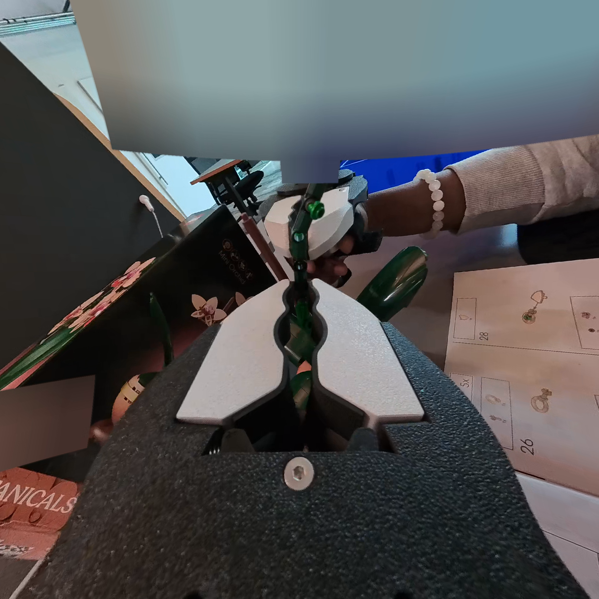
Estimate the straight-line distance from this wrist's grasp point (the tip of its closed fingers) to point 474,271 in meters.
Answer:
0.253

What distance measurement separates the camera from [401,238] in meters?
0.398

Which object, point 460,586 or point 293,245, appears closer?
point 460,586

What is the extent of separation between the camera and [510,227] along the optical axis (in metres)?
0.313

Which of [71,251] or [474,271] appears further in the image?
[474,271]

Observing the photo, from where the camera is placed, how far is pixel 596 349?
0.625 feet

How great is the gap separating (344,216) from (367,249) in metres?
0.048

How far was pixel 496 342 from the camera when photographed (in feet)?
0.746

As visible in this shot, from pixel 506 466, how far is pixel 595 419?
192 mm

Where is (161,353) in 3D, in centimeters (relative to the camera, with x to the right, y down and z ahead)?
(-11.3, 4.4, 20.5)

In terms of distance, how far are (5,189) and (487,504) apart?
39.0cm

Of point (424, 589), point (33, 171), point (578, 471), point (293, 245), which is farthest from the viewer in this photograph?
point (33, 171)

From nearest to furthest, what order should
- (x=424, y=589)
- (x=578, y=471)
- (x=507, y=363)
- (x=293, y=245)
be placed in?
(x=424, y=589), (x=293, y=245), (x=578, y=471), (x=507, y=363)

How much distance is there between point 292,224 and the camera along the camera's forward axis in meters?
0.154

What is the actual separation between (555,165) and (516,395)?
0.684 ft

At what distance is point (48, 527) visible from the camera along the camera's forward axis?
0.154 meters

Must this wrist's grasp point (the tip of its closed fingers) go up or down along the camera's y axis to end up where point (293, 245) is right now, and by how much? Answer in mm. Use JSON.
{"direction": "up", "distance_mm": 19}

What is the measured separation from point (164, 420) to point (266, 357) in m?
0.032

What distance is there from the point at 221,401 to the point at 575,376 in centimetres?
25.5

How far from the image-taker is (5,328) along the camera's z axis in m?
0.221

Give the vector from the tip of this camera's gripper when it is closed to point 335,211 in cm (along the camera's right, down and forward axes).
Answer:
(2.3, -4.7, 1.6)

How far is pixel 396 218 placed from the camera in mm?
273

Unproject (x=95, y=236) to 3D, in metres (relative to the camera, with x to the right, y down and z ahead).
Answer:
(-0.222, -0.069, 0.274)

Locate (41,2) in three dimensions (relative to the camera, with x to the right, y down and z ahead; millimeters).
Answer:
(-3176, -3669, 3100)

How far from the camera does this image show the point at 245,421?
2.58 inches

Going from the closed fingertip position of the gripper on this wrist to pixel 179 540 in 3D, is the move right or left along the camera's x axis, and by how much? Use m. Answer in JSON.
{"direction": "left", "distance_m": 0.020}

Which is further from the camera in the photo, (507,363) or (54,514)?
(507,363)
